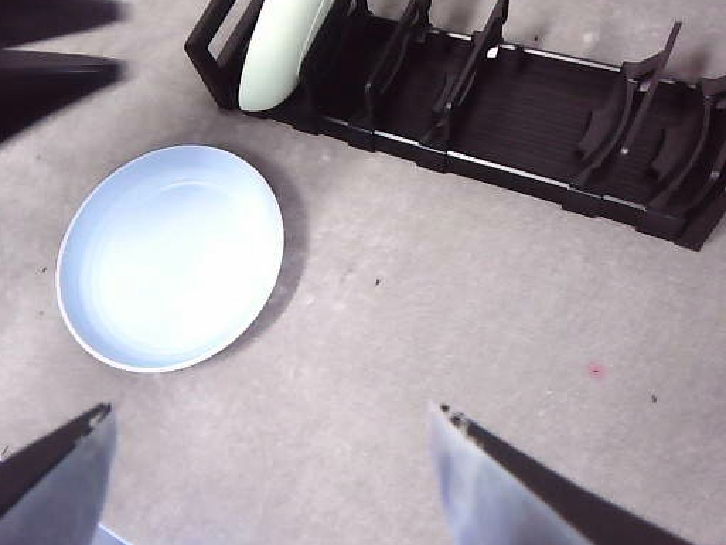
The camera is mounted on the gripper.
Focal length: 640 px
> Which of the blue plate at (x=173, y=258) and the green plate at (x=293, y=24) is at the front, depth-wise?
the green plate
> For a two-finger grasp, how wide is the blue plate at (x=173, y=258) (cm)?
19.8 cm
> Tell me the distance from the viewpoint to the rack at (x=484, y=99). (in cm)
50.1 cm
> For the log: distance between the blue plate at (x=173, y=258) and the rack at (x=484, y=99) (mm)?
281 mm
